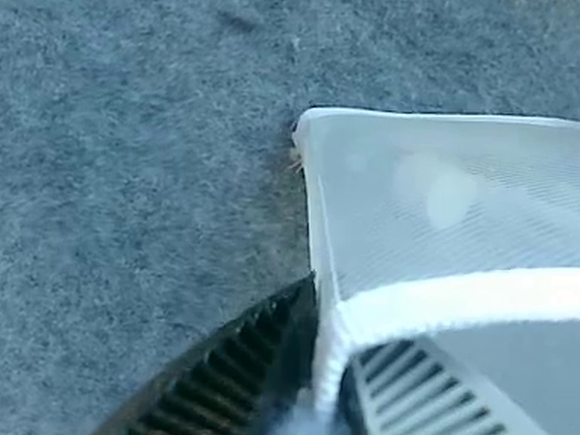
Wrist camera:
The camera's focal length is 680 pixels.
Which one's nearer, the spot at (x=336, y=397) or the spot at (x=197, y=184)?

the spot at (x=336, y=397)

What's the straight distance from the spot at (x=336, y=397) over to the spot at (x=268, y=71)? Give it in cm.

22.0 centimeters

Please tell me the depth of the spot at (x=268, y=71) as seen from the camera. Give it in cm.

30.8 centimeters

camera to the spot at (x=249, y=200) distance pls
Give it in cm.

30.3 centimeters

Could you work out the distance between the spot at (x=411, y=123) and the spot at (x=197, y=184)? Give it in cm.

9.7 centimeters

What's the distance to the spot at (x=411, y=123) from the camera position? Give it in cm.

28.9 centimeters

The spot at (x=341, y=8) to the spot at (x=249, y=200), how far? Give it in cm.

9.7 centimeters

